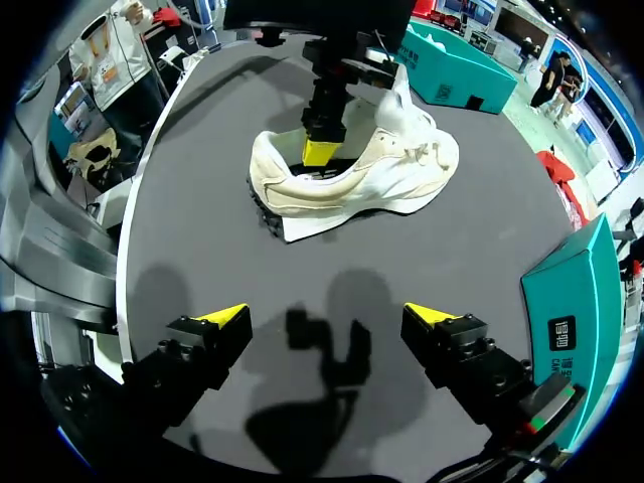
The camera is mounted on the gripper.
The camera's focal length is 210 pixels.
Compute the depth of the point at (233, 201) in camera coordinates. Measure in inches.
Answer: roughly 10.7 in
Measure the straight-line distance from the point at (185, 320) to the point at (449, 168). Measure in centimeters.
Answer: roughly 30.1 cm
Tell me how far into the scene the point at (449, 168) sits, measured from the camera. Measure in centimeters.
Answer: roughly 23.7 cm
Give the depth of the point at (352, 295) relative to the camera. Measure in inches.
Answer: roughly 9.0 in
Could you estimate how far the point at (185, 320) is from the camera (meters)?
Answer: roughly 0.068 m
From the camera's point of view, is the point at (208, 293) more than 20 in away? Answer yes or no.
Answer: no
